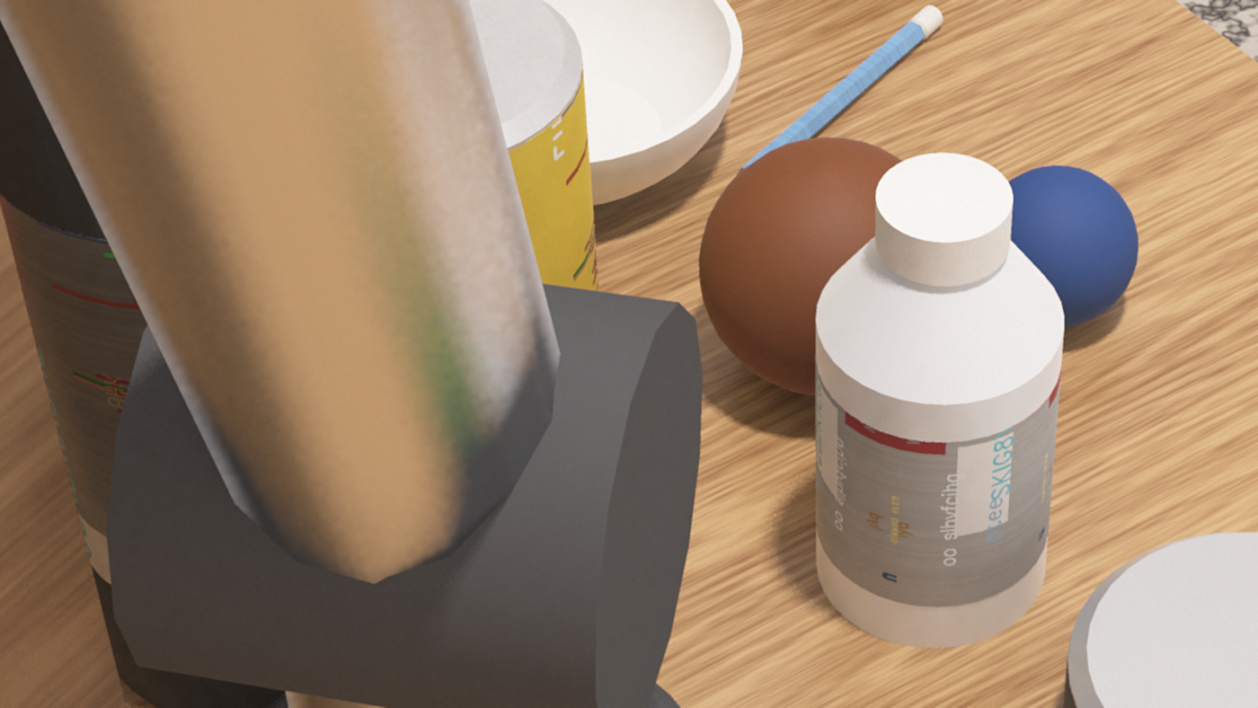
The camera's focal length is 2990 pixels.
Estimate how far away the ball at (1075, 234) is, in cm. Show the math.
Actual span ≈ 4.1 cm
Edges: (1034, 168), (1117, 300)
Apparent span = √((1117 - 1034)² + (300 - 168)²) = 156 px
Depth = focal length × actual span / apparent span = 2990 × 4.1 / 156 = 78.6 cm
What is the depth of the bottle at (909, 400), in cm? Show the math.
Actual span ≈ 5.5 cm
Edges: (816, 400), (1058, 400)
Apparent span = 1058 - 816 = 242 px
Depth = focal length × actual span / apparent span = 2990 × 5.5 / 242 = 68.0 cm
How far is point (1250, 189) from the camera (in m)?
0.837
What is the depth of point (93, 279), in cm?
61.6
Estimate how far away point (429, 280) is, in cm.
46.7
